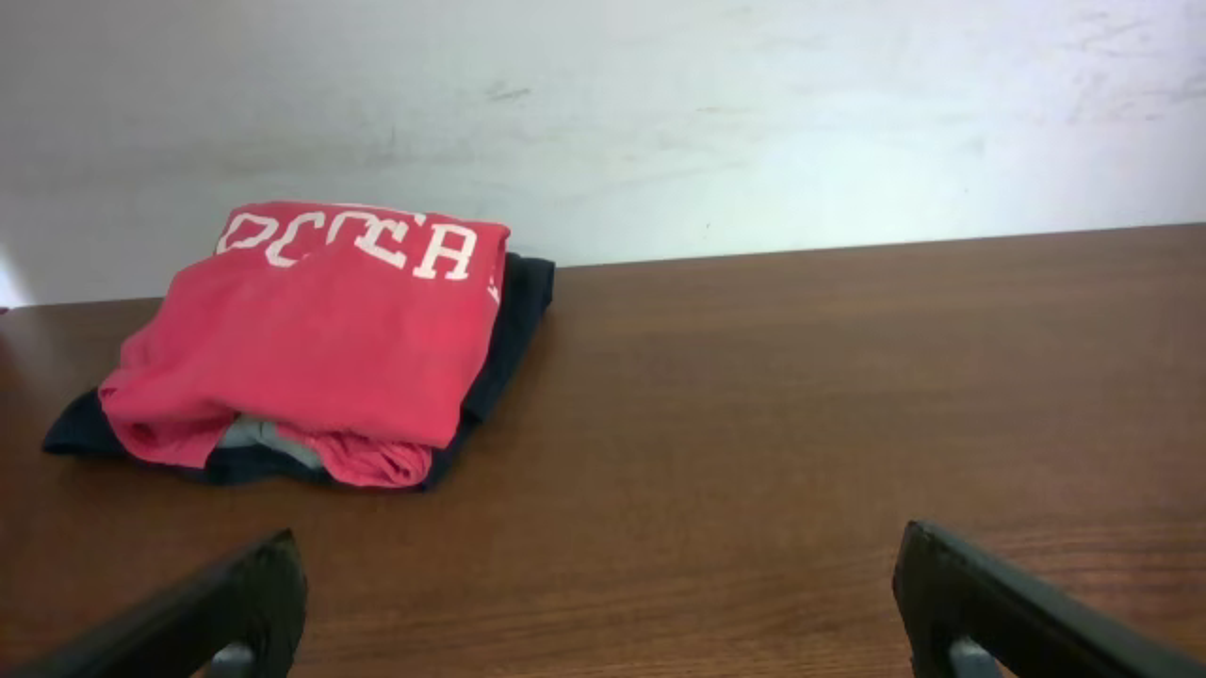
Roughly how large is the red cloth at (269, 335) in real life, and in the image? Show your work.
Real size: about 19.1 cm
Opposite edges: (150, 323), (484, 357)
Size in the image = sqrt((484 - 150)^2 + (357 - 323)^2) = 336 px
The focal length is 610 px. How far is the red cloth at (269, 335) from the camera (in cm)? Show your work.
Depth = focal length * real size / size in the image = 610 * 19.1 / 336 = 34.7 cm
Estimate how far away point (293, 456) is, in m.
0.35
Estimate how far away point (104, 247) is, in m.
0.59
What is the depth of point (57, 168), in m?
0.55
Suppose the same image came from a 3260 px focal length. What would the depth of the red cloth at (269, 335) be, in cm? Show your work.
Depth = focal length * real size / size in the image = 3260 * 19.1 / 336 = 185.3 cm
